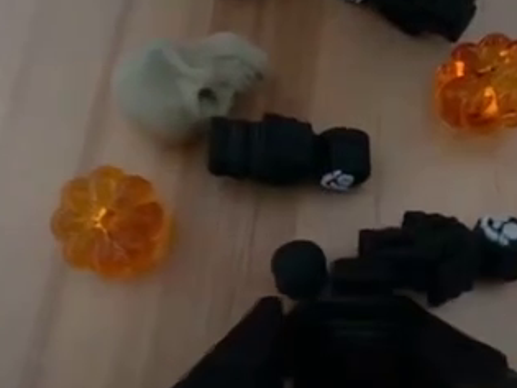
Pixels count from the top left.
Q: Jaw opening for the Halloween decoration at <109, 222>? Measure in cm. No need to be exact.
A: Approximately 2 cm
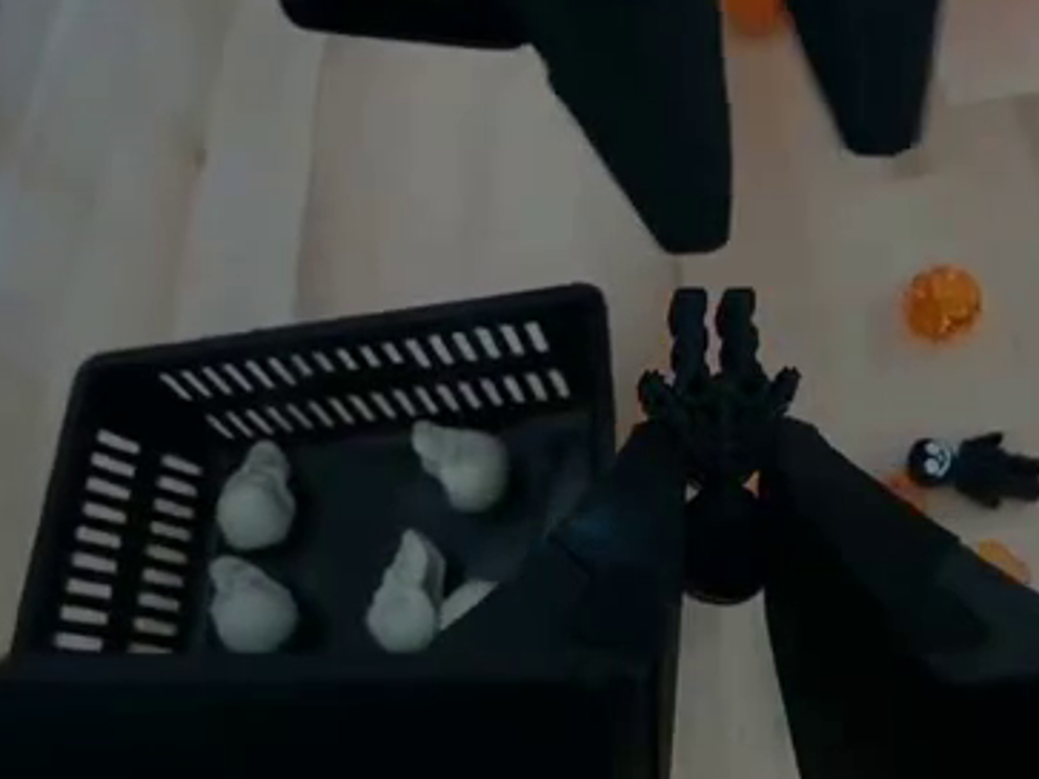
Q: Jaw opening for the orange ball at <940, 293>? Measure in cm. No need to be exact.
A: Approximately 2 cm
